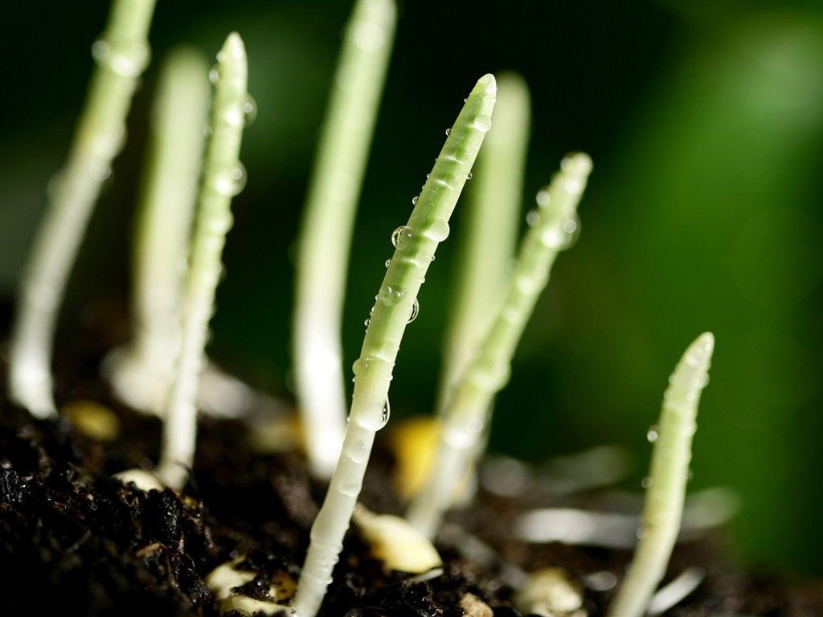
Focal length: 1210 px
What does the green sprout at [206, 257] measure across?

0.2cm

